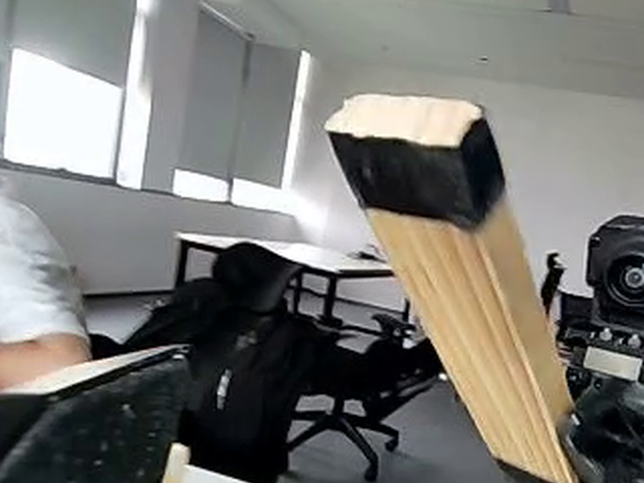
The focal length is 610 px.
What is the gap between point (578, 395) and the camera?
0.209m

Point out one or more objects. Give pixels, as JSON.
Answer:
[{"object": "bar", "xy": [457, 323]}]

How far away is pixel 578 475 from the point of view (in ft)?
0.660

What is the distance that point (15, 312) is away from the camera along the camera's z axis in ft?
3.036

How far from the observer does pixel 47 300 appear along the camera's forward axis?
944 mm
